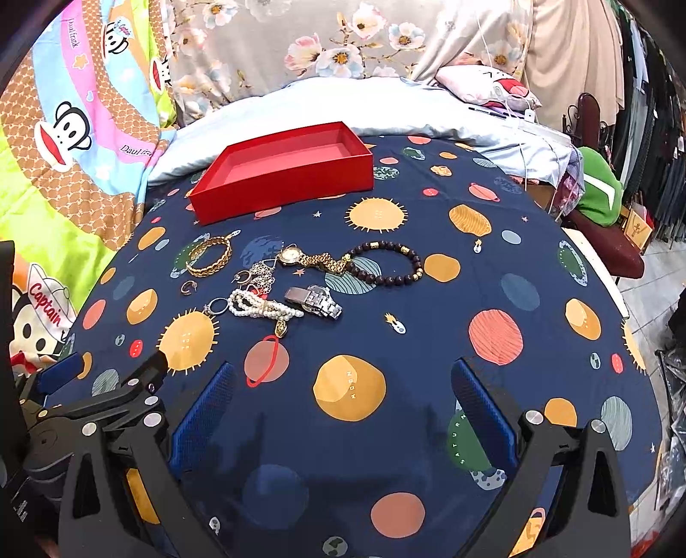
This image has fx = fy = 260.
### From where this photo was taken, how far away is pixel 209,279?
9.9 in

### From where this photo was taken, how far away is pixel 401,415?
5.9 in

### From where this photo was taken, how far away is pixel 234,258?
10.6 in

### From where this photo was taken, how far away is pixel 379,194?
12.8 in

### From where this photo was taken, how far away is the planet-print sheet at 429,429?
5.5 in

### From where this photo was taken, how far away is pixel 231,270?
10.1 in

